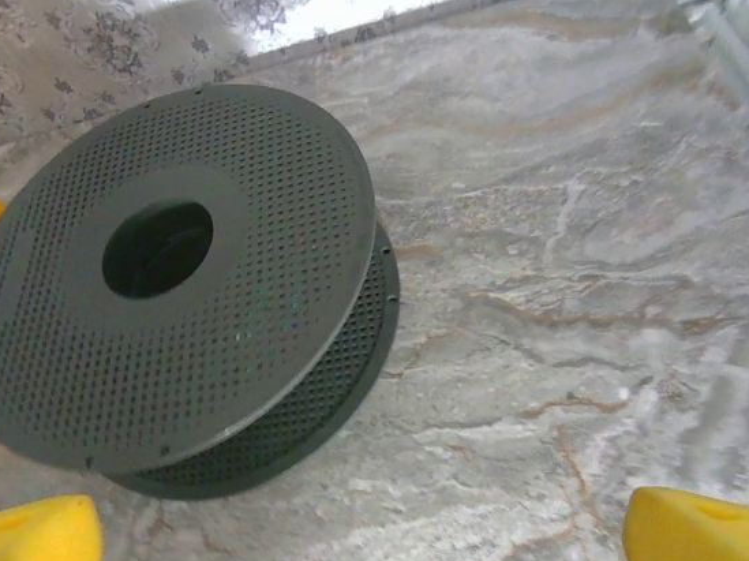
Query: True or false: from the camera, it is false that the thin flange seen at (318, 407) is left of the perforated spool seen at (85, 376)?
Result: true
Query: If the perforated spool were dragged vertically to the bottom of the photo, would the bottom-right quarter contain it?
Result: no
